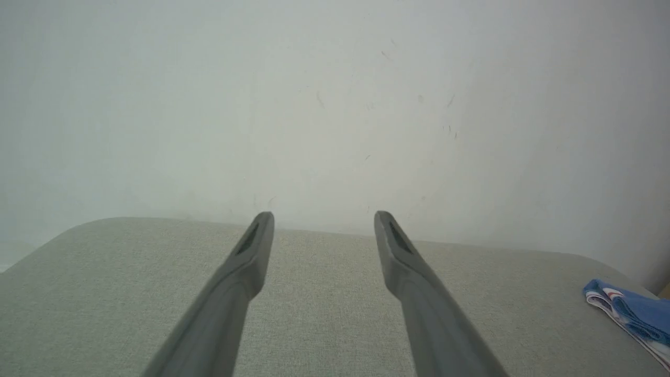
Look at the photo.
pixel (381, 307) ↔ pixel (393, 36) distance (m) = 0.461
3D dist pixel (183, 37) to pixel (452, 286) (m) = 0.619
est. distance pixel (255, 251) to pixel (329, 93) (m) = 0.475
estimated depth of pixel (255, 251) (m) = 0.082
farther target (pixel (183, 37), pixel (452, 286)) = pixel (183, 37)
